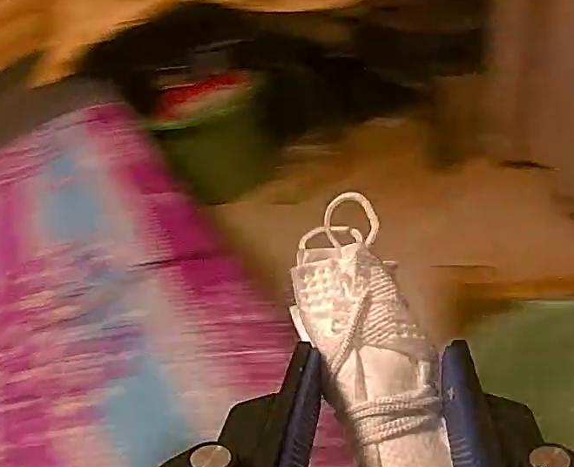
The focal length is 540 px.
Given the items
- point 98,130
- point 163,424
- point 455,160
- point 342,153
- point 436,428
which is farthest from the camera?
point 342,153

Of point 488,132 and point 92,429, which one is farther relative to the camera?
point 488,132

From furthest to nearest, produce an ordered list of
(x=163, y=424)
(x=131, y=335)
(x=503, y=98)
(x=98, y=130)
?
(x=503, y=98), (x=98, y=130), (x=131, y=335), (x=163, y=424)

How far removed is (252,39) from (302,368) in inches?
61.14

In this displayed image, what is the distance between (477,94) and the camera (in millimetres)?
1376

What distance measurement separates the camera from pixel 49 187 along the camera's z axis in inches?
32.83

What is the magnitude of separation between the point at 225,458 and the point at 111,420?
378 millimetres

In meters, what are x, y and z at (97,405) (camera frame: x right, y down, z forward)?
(-0.169, 0.148, 0.432)

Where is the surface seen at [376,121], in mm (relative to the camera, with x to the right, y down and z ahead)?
(299, -380, 1775)

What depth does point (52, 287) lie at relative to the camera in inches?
23.31

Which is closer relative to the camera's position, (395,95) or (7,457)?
(7,457)

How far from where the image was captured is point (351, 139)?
172.4 cm

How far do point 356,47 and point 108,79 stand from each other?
73.8 cm

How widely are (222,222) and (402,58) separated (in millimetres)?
691

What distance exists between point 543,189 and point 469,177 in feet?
0.700

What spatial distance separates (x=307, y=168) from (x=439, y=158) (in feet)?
1.335

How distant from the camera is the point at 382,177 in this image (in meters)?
1.518

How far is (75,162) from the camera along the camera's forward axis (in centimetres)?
88.2

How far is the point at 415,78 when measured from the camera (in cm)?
142.3

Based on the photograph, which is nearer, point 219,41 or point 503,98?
point 503,98

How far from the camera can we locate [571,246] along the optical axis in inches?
44.00

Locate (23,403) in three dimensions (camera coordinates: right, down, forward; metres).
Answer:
(-0.262, 0.163, 0.458)

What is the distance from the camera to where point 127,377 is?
0.448m
